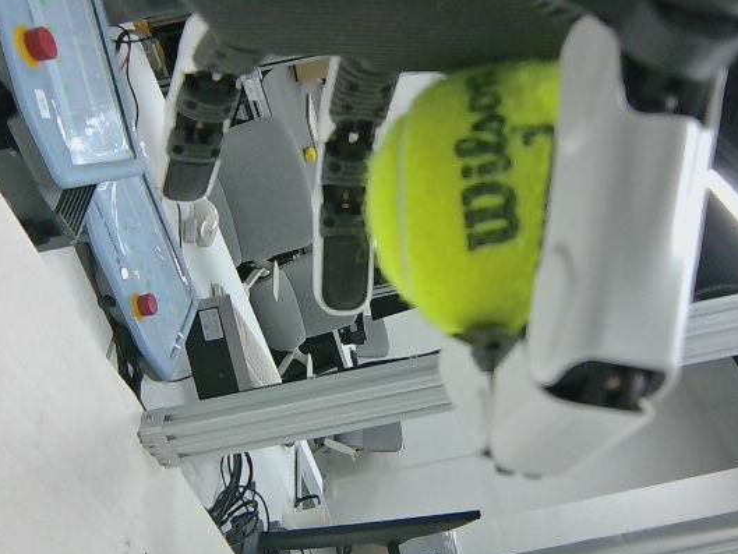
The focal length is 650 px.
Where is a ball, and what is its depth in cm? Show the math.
Pixel: (472, 198)
Opposite edges: (440, 330), (471, 68)
Span in the image = sqrt((471 - 440)^2 + (330 - 68)^2) = 264 px
Physical span ≈ 4.6 cm
Distance = focal length * physical span / span in the image = 650 * 4.6 / 264 = 11.3 cm
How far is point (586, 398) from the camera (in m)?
0.085
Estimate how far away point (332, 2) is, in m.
0.093
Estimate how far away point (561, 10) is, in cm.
9.6
